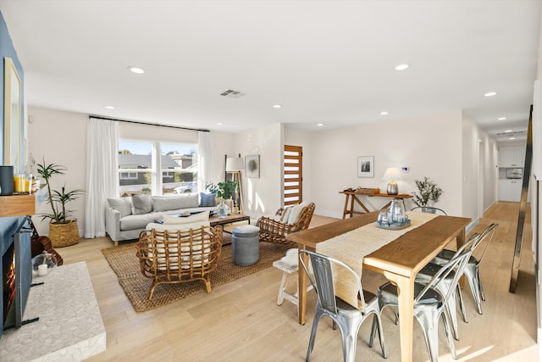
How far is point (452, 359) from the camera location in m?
1.78

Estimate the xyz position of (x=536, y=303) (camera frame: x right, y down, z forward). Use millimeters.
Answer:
(2500, 1148, 2336)

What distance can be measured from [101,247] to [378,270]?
463 centimetres

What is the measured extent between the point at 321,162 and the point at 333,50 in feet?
16.5

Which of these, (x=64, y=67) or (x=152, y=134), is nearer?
(x=64, y=67)

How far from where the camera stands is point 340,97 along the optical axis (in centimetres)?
396

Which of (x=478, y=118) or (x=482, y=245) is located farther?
(x=478, y=118)

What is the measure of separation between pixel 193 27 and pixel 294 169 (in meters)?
5.39

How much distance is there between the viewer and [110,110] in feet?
15.4

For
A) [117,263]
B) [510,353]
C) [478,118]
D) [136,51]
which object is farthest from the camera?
[478,118]

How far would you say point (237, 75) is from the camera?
3033 millimetres

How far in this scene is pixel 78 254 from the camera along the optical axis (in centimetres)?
398

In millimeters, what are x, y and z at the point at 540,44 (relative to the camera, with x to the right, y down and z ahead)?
(2163, -1093, 1989)

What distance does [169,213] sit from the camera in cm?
519

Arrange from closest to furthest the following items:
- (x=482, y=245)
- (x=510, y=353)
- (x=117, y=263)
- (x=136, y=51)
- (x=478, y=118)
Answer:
(x=510, y=353) < (x=136, y=51) < (x=117, y=263) < (x=482, y=245) < (x=478, y=118)

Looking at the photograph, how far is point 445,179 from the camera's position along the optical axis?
16.4 ft

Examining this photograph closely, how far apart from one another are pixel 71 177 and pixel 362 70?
18.4ft

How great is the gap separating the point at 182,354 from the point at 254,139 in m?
5.45

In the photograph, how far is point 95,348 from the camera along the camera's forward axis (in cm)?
185

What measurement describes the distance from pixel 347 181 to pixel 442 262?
14.5ft

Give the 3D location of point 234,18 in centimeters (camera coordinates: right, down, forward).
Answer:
(-28, -124, 189)

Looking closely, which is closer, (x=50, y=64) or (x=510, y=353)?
(x=510, y=353)

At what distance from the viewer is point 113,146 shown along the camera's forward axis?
209 inches
